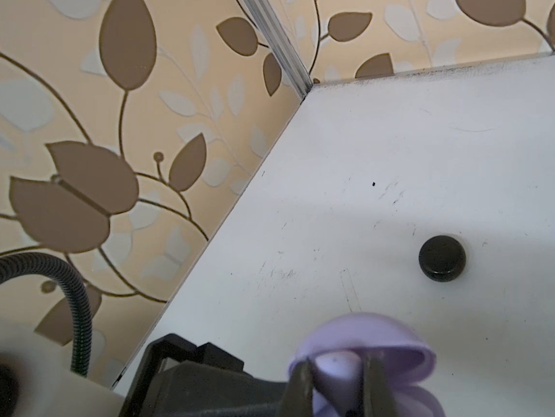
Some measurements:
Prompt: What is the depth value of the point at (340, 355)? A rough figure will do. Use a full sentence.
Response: The camera's distance to the point at (340, 355) comes out to 91 mm.

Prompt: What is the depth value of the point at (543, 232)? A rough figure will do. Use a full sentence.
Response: The camera's distance to the point at (543, 232) comes out to 292 mm.

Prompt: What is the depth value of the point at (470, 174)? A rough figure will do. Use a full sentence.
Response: The camera's distance to the point at (470, 174) comes out to 378 mm.

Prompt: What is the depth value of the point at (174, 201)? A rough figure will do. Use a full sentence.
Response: The camera's distance to the point at (174, 201) comes out to 637 mm.

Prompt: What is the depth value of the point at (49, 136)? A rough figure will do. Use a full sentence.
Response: The camera's distance to the point at (49, 136) comes out to 508 mm.

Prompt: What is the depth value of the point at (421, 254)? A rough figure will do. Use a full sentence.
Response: The camera's distance to the point at (421, 254) comes out to 340 mm.

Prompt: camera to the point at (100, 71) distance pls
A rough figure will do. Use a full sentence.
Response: In camera coordinates, the point at (100, 71) has a depth of 537 mm.

